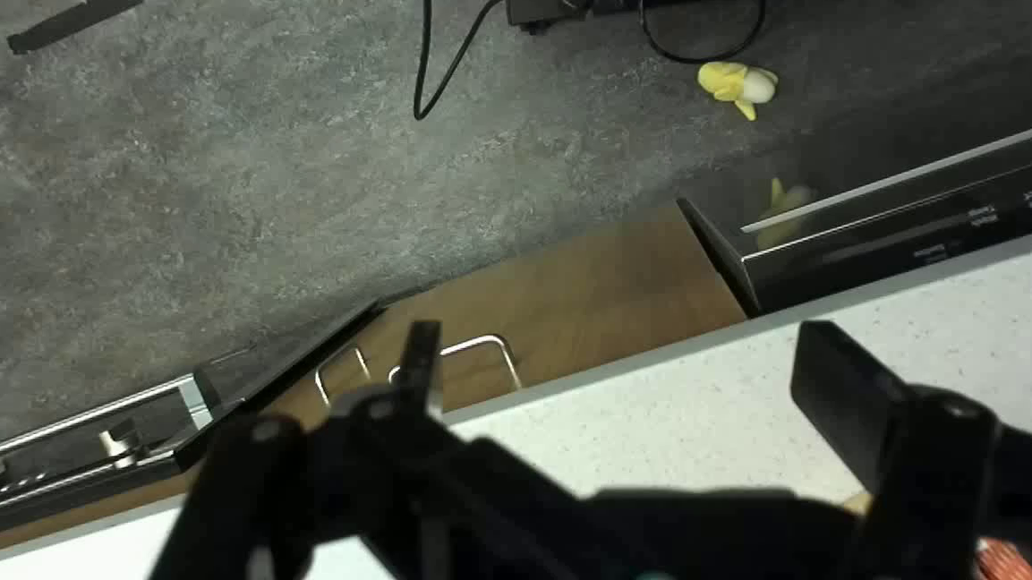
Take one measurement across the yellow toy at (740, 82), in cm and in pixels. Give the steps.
Physical size ≈ 11.9 cm
Edge pixels: (708, 62), (767, 100)
Apparent size = √((767 - 708)² + (100 - 62)²) = 70 px
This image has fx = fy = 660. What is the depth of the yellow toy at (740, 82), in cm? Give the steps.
Depth = focal length × physical size / apparent size = 660 × 11.9 / 70 = 112.2 cm
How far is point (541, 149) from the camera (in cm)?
123.1
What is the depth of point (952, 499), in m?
0.086
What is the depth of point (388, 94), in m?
1.266
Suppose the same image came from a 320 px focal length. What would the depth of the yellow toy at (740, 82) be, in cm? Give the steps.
Depth = focal length × physical size / apparent size = 320 × 11.9 / 70 = 54.4 cm
